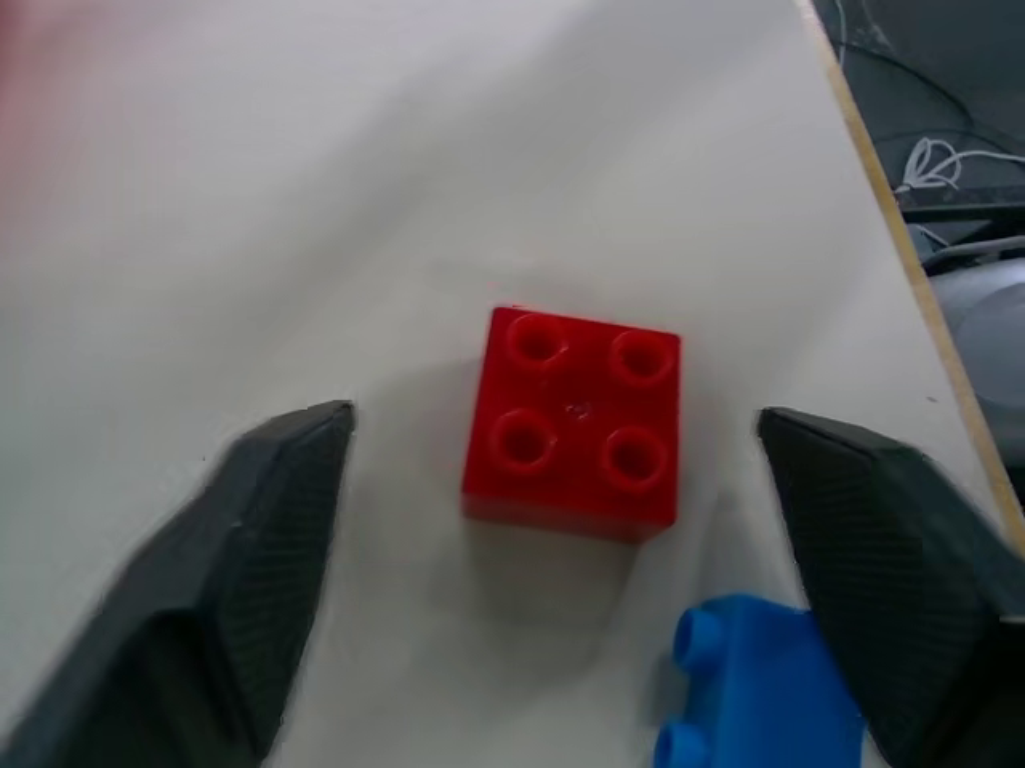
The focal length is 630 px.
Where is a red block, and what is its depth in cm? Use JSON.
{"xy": [574, 420], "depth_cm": 9.4}
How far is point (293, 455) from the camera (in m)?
0.07
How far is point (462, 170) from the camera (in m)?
0.14
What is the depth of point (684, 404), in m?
0.12
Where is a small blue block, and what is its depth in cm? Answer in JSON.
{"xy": [753, 679], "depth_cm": 8.5}
